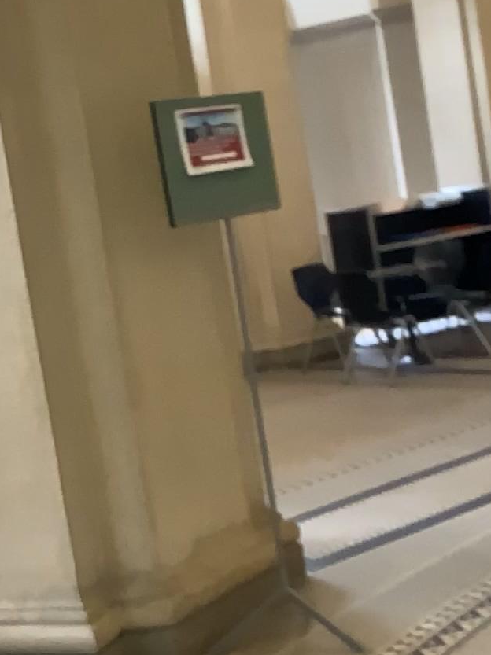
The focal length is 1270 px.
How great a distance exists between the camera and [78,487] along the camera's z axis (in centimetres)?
418

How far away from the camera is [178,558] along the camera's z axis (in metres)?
4.33

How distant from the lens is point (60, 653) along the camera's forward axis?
4050 mm

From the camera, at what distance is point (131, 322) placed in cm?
425

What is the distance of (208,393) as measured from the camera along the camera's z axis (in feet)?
14.5

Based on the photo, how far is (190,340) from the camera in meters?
4.39

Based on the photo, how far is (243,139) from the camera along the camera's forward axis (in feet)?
13.8

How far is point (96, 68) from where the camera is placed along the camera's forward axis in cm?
414
